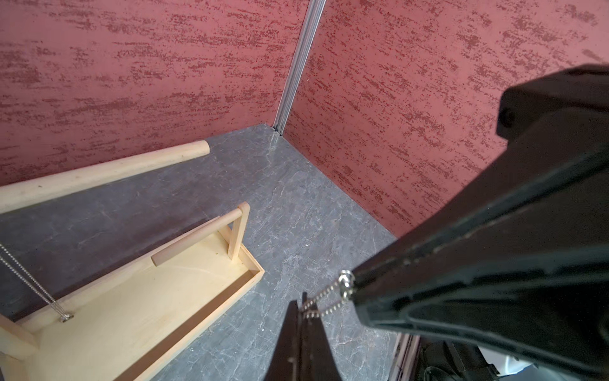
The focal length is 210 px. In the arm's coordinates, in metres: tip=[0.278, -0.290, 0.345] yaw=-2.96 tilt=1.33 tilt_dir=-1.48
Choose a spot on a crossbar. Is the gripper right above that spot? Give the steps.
Crossbar: pixel (115, 171)
Going straight down, the gripper lands at: (302, 310)
Offset right in the image ≈ -0.159 m
Offset up in the image ≈ 0.126 m
Image right, in the arm's axes = (cos(yaw), sin(yaw)) = (cos(-2.96), sin(-2.96)) = (-0.984, -0.181)
Image up, in the arm's axes = (-sin(yaw), cos(yaw)) = (0.181, -0.984)
Move = offset right × image right + offset up × image up = -0.159 × (-0.984, -0.181) + 0.126 × (0.181, -0.984) = (0.179, -0.095) m
Target = tip + move = (0.278, -0.290) + (0.179, -0.095) = (0.457, -0.385) m
Length of the move = √(0.179² + (-0.095)²) = 0.203 m
Lined up (within 0.02 m)? 0.203 ≥ 0.02, so no
